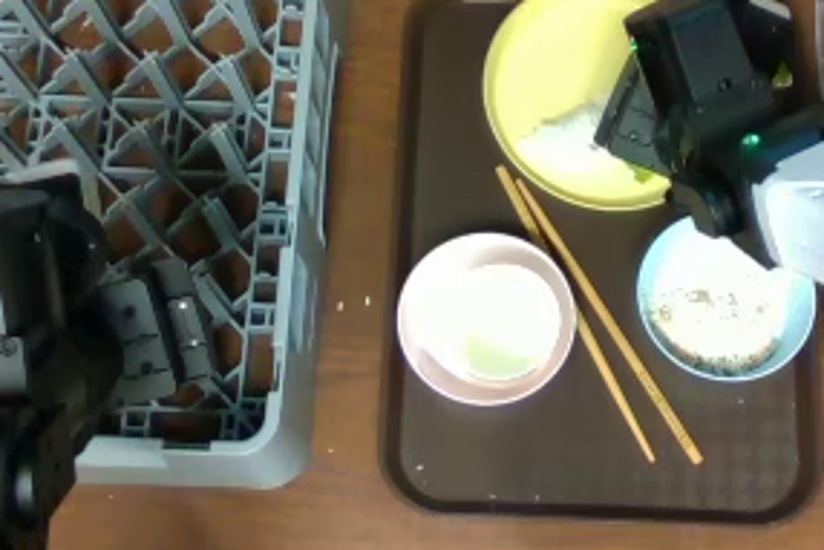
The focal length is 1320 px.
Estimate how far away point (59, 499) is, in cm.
53.0
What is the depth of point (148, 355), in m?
0.67
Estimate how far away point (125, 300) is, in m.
0.66
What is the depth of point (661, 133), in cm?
82.8
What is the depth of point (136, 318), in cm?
66.4
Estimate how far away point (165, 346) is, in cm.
66.7
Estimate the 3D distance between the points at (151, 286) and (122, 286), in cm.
1.4
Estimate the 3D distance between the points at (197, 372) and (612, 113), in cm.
32.9
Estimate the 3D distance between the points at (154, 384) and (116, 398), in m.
0.02
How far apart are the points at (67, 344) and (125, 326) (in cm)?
5.2
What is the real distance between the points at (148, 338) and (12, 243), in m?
0.13
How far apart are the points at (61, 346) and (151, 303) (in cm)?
6.2
